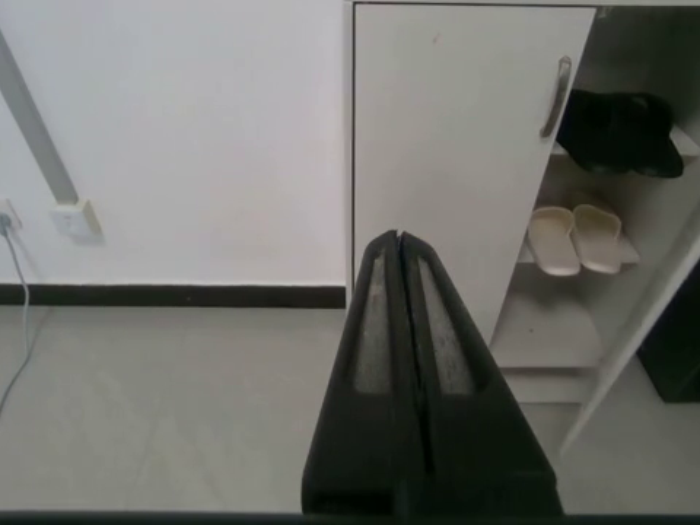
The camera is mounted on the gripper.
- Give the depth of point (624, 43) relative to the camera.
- 738 millimetres.
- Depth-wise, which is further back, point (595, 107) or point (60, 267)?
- Point (60, 267).
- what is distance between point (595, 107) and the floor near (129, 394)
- 987 millimetres.
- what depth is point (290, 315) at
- 1119 millimetres.
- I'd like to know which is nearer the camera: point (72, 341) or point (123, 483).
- Point (123, 483).
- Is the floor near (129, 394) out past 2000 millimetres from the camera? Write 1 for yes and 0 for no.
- 0
